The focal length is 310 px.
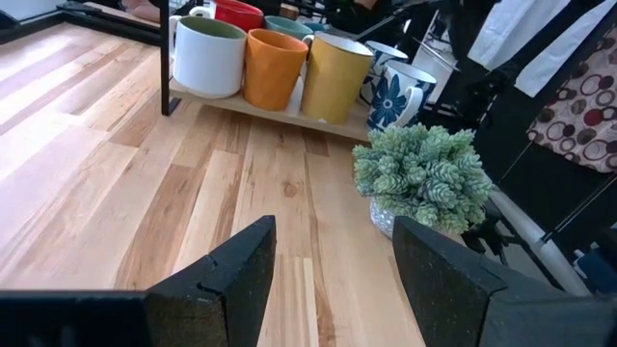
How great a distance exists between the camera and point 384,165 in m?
0.34

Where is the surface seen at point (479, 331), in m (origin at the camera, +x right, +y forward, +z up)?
(0.035, 0.064, -0.032)

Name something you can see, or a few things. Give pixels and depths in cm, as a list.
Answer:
- blue-flowered mug (391, 96): 48.0 cm

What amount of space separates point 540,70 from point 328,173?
8.117ft

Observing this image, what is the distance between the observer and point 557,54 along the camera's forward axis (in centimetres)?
208.9

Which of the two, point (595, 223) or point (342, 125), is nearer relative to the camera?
point (342, 125)

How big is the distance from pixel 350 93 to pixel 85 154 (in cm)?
35.9

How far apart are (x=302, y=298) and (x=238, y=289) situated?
9.61 inches

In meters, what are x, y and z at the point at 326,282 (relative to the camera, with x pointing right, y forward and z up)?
(0.016, 0.317, -0.108)

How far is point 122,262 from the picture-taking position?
271mm

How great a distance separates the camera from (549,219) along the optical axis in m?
2.15

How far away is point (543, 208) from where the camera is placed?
2.19 meters

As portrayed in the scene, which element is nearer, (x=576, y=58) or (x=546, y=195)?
(x=576, y=58)

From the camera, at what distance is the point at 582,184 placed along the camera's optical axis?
1953mm

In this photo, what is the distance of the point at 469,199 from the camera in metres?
0.33

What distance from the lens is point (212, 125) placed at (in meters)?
0.49

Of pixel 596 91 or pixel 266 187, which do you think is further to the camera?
pixel 596 91

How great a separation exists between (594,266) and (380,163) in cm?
135.7
